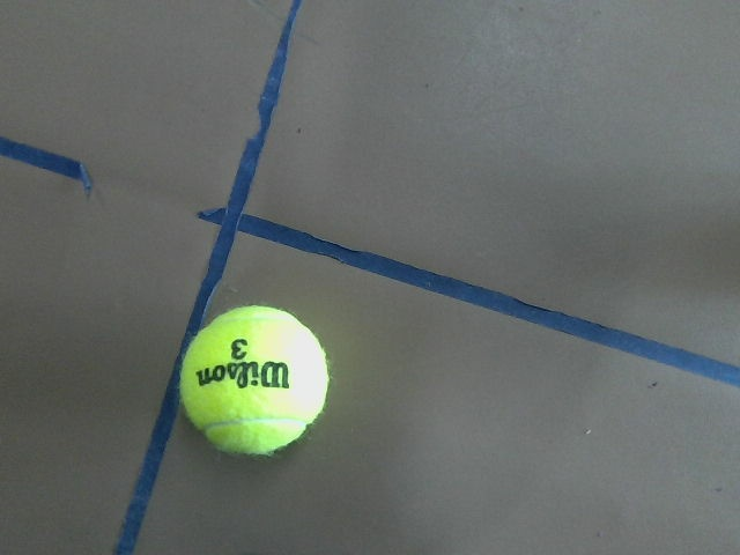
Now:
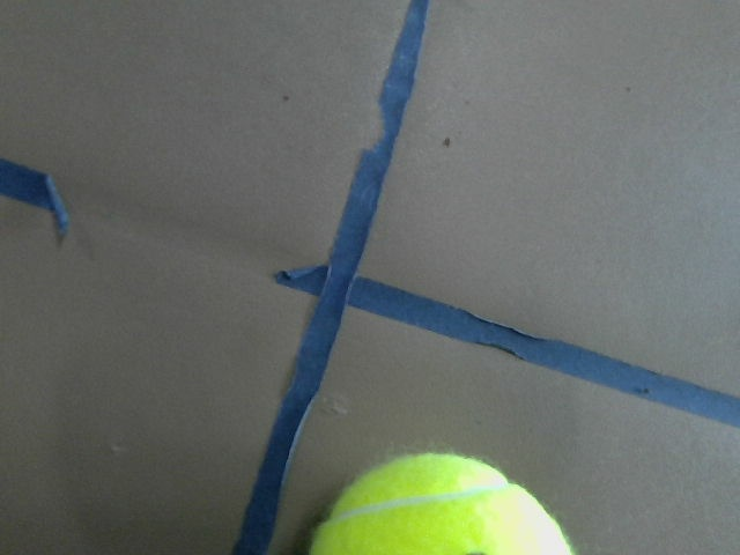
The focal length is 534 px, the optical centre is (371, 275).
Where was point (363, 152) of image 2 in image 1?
[247, 139]
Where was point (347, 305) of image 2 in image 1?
[237, 231]
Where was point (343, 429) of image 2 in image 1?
[235, 300]
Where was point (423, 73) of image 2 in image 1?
[285, 88]
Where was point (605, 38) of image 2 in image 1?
[411, 52]
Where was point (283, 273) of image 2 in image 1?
[201, 212]
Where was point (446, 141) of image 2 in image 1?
[299, 131]
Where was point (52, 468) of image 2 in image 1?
[87, 314]
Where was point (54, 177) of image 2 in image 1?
[84, 163]
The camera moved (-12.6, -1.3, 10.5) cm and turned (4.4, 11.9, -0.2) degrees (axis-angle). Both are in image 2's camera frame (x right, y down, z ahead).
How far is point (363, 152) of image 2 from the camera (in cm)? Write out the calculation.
Same point in image 1: (247, 139)
Lens distortion: small
Corrected for the turn = (247, 139) rotated by (-4.4, -11.9, 0.2) degrees = (126, 173)
Parallax in x = 126 − 363 = -237 px
Pixels from centre = 126 − 371 = -245 px
Depth = (focal length × move right − pixels from centre × move ahead) ÷ parallax = (534 × (-12.6) − (-245) × 10.5) ÷ (-237) = (-6728.4 − (-2572.5)) ÷ (-237) = -4155.9 ÷ (-237) = 17.5 cm
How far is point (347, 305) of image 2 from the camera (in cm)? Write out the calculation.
Same point in image 1: (237, 231)
Lens distortion: small
Corrected for the turn = (237, 231) rotated by (-4.4, -11.9, 0.2) degrees = (112, 270)
Parallax in x = 112 − 347 = -235 px
Pixels from centre = 112 − 371 = -259 px
Depth = (focal length × move right − pixels from centre × move ahead) ÷ parallax = (534 × (-12.6) − (-259) × 10.5) ÷ (-235) = (-6728.4 − (-2719.5)) ÷ (-235) = -4008.9 ÷ (-235) = 17.1 cm
